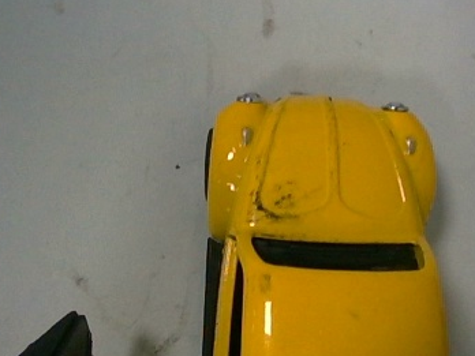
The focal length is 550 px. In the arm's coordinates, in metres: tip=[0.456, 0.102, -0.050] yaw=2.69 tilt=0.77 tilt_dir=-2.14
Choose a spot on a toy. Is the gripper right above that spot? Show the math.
Toy: pixel (329, 311)
Spot straight below the gripper: (284, 316)
Offset right in the image ≈ 0.005 m
Offset up in the image ≈ 0.000 m
Image right, in the arm's axes = (cos(yaw), sin(yaw)) = (cos(2.69), sin(2.69)) = (-0.900, 0.436)
Image up, in the arm's axes = (-sin(yaw), cos(yaw)) = (-0.436, -0.900)
Move = offset right × image right + offset up × image up = 0.005 × (-0.900, 0.436) + 0.000 × (-0.436, -0.900) = (-0.005, 0.002) m
Target = tip + move = (0.456, 0.102) + (-0.005, 0.002) = (0.451, 0.104) m
Distance to move = √((-0.005)² + 0.002²) = 0.005 m
Lined up (within 0.02 m)? 0.005 < 0.02, so yes
